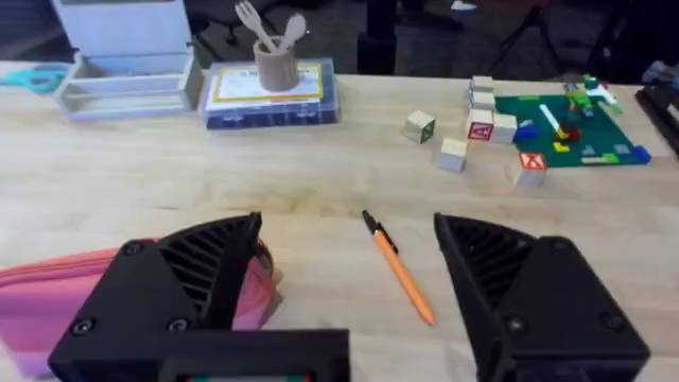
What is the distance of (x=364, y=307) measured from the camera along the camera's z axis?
1.247 feet

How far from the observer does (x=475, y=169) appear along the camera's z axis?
510 mm

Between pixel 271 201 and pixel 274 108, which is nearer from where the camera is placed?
pixel 271 201

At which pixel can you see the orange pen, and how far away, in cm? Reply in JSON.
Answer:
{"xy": [399, 264], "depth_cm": 40.1}

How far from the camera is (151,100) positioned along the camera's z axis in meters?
0.597

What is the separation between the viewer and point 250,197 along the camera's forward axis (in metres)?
0.476

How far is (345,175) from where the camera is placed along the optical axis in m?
0.501

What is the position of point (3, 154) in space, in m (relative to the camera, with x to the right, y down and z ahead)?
(-0.468, -0.043, 0.534)

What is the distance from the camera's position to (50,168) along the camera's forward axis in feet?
1.688

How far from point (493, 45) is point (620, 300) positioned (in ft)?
8.630

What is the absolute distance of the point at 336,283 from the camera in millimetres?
397

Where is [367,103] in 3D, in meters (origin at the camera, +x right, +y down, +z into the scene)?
(0.037, -0.129, 0.611)

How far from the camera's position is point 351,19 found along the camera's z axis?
9.615ft

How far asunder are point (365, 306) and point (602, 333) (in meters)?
0.291

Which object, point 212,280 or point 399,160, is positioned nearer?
point 212,280

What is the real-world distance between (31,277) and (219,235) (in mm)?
241

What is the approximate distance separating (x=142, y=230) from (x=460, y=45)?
2647mm

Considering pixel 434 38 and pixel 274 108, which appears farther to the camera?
pixel 434 38
